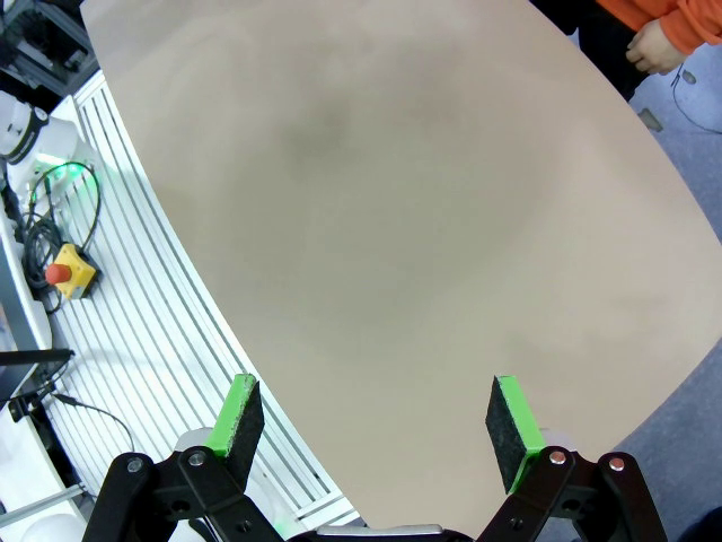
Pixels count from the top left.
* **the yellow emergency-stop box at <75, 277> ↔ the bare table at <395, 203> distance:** 58.6 centimetres
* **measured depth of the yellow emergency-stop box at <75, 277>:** 61.7 centimetres
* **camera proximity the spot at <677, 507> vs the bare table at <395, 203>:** the bare table at <395, 203>
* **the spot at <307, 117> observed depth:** 48.5 centimetres
